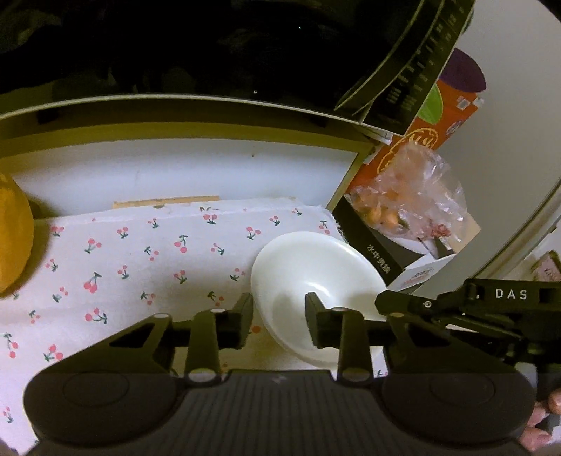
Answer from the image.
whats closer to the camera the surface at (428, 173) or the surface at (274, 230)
surface at (274, 230)
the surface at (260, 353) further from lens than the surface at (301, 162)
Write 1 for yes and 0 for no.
0
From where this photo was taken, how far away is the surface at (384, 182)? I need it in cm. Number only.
49.5
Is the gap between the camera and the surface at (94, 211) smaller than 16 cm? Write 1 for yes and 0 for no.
0
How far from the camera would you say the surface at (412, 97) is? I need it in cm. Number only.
21.8
